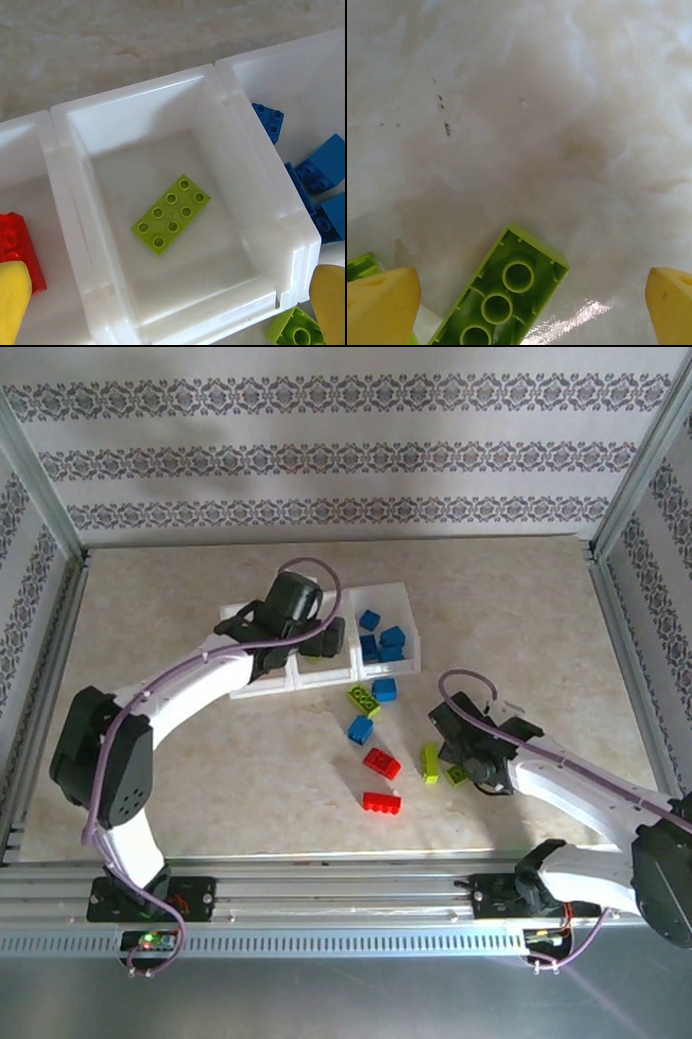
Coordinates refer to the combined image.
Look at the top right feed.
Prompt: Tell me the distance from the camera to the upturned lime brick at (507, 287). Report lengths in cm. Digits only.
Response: 12.1

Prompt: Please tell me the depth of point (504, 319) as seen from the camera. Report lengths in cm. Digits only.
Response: 11.6

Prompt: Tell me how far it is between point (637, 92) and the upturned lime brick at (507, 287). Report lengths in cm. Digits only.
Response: 11.0

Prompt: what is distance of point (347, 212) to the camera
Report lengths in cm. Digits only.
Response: 14.4

